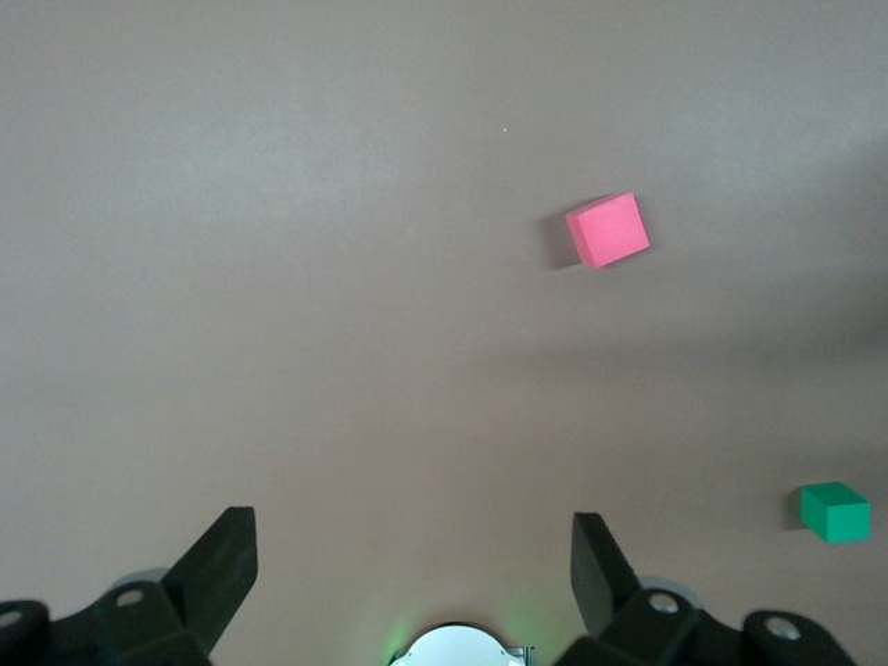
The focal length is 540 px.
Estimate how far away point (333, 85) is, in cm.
57.4
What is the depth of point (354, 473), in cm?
68.0
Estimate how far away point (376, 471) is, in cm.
67.8
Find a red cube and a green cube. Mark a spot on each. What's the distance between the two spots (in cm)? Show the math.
Red cube: pixel (607, 229), depth ≈ 54.9 cm
Green cube: pixel (833, 512), depth ≈ 63.0 cm
Difference across the image ≈ 43.2 cm
Depth difference = 63.0 - 54.9 = 8.1 cm
Straight-line distance = sqrt(difference across the image^2 + depth difference^2) = sqrt(43.2^2 + 8.1^2) = 44.0 cm
